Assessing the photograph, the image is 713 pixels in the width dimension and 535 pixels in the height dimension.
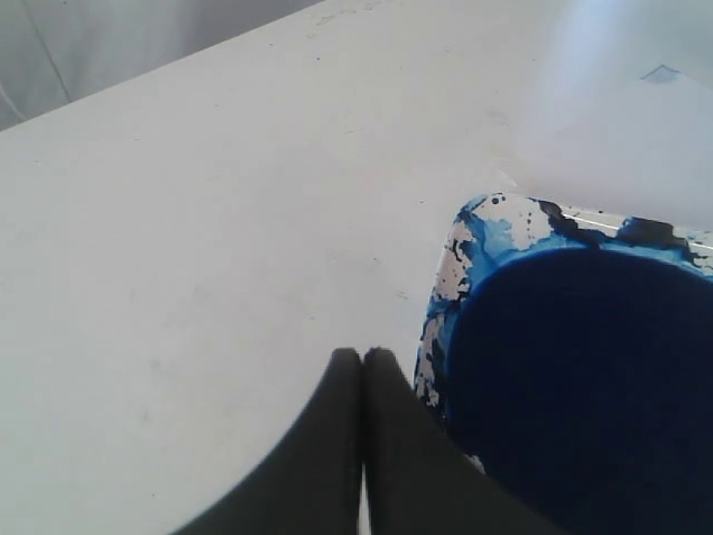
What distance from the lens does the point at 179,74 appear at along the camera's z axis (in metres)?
0.452

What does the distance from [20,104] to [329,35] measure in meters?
0.260

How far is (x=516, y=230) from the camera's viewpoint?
1.071 ft

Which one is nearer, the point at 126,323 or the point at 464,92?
the point at 126,323

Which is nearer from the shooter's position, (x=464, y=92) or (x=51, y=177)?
(x=51, y=177)

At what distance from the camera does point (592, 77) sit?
1.418ft

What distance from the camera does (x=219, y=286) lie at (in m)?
0.330

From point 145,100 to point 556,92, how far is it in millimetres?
321

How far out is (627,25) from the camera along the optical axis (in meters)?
0.472

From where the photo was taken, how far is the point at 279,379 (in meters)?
0.295

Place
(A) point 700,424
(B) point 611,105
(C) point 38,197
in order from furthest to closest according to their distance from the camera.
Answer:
1. (B) point 611,105
2. (C) point 38,197
3. (A) point 700,424

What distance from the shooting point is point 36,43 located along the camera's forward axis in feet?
1.374

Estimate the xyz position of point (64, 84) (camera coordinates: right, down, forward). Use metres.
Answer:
(-0.240, -0.150, 0.451)

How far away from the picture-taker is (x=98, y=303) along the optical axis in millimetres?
324

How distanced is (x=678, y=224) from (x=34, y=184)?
0.427 metres

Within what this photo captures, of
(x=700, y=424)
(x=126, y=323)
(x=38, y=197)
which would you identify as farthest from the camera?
(x=38, y=197)

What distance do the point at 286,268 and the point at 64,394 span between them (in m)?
0.134

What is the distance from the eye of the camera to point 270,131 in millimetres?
410

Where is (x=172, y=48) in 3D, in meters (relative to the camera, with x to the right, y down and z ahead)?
(-0.159, -0.189, 0.472)

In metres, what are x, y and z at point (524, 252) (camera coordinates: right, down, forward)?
(0.098, -0.009, 0.326)

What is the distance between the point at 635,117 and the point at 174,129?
13.46 inches

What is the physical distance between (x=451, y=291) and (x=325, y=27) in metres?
0.300

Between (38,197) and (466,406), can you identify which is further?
(38,197)
